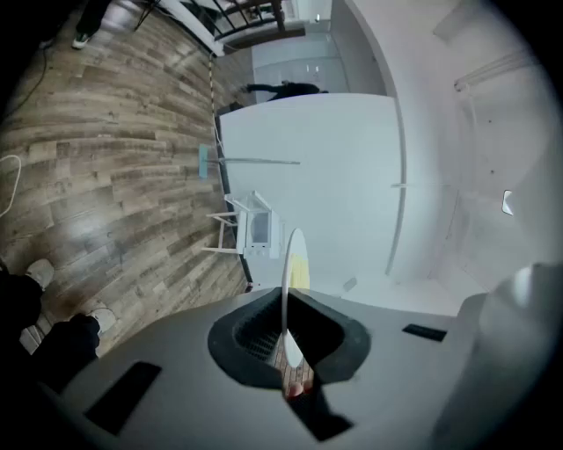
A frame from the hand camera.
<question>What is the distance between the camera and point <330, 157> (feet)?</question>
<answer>4.0</answer>
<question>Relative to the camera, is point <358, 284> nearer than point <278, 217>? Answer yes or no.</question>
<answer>no</answer>
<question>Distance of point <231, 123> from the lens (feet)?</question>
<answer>4.0</answer>
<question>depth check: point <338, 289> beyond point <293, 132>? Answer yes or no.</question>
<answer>yes</answer>
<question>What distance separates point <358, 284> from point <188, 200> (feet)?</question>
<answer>7.1</answer>
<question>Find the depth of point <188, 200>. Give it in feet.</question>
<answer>3.3</answer>
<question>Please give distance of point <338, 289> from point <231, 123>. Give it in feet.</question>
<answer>8.3</answer>
